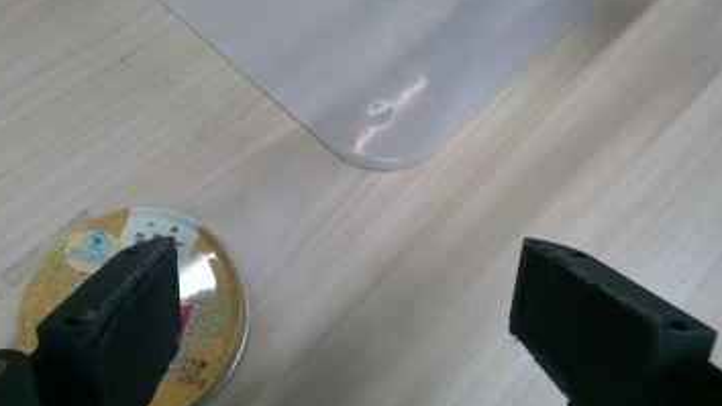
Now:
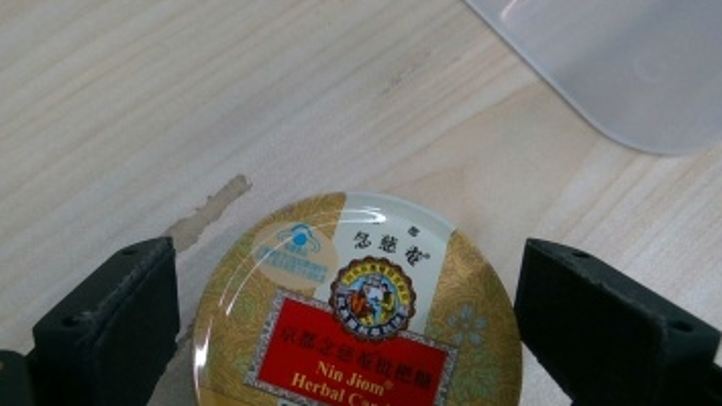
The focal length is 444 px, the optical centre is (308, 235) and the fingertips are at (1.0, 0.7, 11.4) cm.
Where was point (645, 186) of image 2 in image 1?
[375, 192]
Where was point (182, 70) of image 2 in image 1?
[47, 142]
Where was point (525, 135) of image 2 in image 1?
[289, 165]
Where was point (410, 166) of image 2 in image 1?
[207, 193]
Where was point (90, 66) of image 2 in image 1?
out of view
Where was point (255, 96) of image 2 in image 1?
[99, 156]
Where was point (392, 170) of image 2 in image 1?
[194, 197]
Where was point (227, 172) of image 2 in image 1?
[75, 209]
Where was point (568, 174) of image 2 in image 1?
[319, 189]
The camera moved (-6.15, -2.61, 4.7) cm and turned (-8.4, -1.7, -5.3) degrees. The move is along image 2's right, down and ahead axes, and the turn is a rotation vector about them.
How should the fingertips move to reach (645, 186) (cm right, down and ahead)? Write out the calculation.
Match in image 1: (375, 192)
Lens distortion: small
Without the rotation = (375, 192) rotated by (8.4, 1.7, 5.3) degrees = (397, 132)
Shift in x = 397 - 645 = -248 px
Pixels from centre = 397 - 308 = 89 px
Depth = (focal length * move right - pixels from centre * move ahead) / shift = (444 * (-6.15) - 89 * 4.7) / (-248) = (-2730.6 - 418.3) / (-248) = -3148.9 / (-248) = 12.7 cm
Right of the camera ~ 9.8 cm
Down from the camera ~ -1.4 cm
From the fingertips = (right, down, depth) - fingertips = (9.8, -1.4, 12.7) - (1.0, 0.7, 11.4) = (8.8, -2.1, 1.3) cm
Between the fingers? no
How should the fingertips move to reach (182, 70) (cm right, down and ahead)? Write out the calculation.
Match in image 1: (47, 142)
Lens distortion: small
Without the rotation = (47, 142) rotated by (8.4, 1.7, 5.3) degrees = (66, 49)
Shift in x = 66 - 182 = -116 px
Pixels from centre = 66 - 308 = -242 px
Depth = (focal length * move right - pixels from centre * move ahead) / shift = (444 * (-6.15) - (-242) * 4.7) / (-116) = (-2730.6 - (-1137.4)) / (-116) = -1593.2 / (-116) = 13.7 cm
Right of the camera = (x - centre x) * depth / focal length = (182 - 308) * 13.7 / 444 = -3.9 cm
Down from the camera = (y - centre y) * depth / focal length = (70 - 235) * 13.7 / 444 = -5.1 cm
From the fingertips = (right, down, depth) - fingertips = (-3.9, -5.1, 13.7) - (1.0, 0.7, 11.4) = (-4.9, -5.8, 2.3) cm
Between the fingers? no
